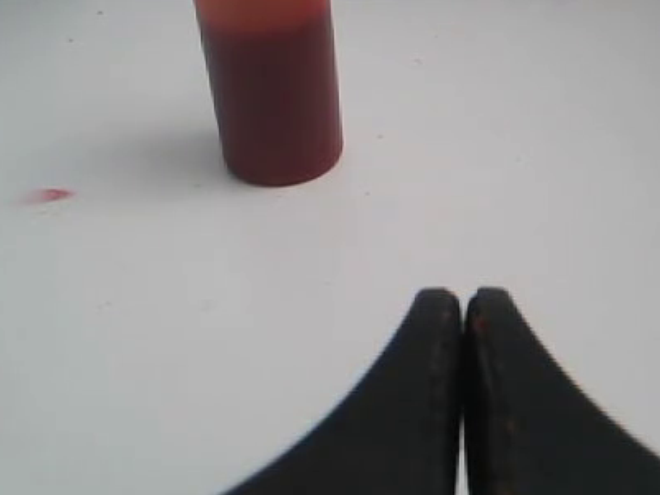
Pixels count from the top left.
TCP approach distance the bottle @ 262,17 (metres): 0.333
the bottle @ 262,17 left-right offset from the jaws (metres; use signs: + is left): 0.098
